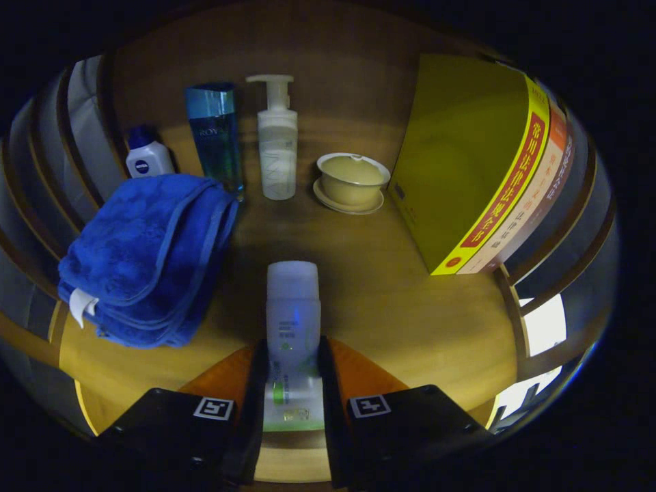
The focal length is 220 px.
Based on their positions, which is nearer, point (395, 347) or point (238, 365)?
point (238, 365)

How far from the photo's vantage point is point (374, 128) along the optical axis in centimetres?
24.6

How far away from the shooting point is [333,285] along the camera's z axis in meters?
0.21

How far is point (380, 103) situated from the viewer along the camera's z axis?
0.705 ft

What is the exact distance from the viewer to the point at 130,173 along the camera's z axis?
20.0cm

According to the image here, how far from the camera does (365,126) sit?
9.62 inches

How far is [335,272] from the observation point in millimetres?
221

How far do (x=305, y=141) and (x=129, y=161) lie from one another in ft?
0.79

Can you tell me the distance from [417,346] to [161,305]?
21.4cm

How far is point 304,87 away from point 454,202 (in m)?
0.21

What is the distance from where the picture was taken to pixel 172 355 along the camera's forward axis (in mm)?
136

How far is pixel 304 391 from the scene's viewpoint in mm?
106

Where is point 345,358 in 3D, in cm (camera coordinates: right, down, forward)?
(1.2, 7.1, 11.0)

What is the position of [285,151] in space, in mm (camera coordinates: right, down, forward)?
(-45, -126, 233)

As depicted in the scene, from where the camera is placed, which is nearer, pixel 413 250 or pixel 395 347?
pixel 395 347

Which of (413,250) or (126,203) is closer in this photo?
(126,203)

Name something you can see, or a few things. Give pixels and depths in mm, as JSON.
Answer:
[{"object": "saucer", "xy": [350, 209], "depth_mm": 271}, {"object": "tall blue bottle", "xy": [214, 133], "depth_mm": 184}, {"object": "wooden countertop", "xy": [398, 307], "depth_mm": 200}, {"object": "blue cap", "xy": [142, 137], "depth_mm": 172}, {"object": "folded blue towel", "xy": [148, 256], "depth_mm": 120}, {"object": "white pump bottle", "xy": [277, 144], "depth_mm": 222}]

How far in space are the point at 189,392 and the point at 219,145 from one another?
249 millimetres
